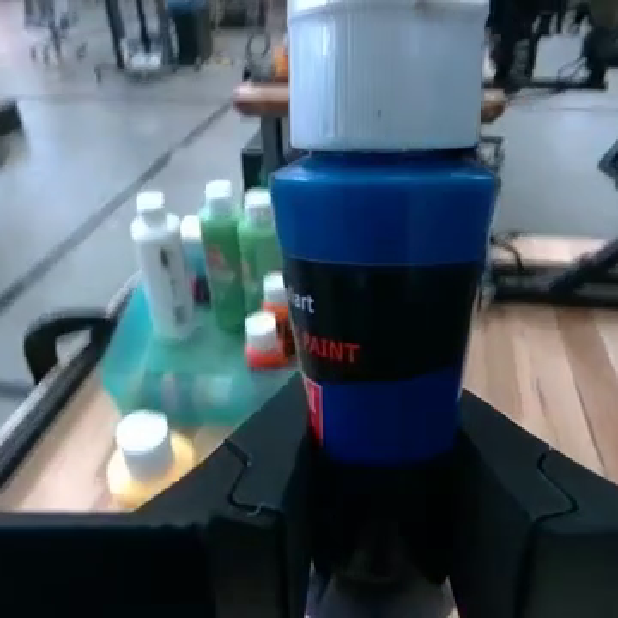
[request] What's the camera's distance to the blue bottle (cm)? Round it. Digits only.
[reply] 7
[request] Next: overall length of the blue bottle. Use cm. Round it. Digits only.
[reply] 4
